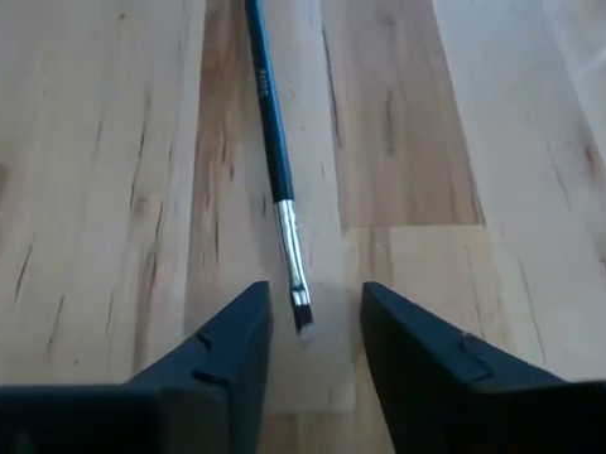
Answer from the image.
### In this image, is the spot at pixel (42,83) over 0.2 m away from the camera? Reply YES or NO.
NO

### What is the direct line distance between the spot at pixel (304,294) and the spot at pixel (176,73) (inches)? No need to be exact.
It's about 3 in.

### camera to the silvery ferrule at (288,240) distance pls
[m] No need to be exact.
The silvery ferrule at (288,240) sits about 0.10 m away.

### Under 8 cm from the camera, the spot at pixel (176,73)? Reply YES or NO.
NO

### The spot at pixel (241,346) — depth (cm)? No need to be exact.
About 7 cm.

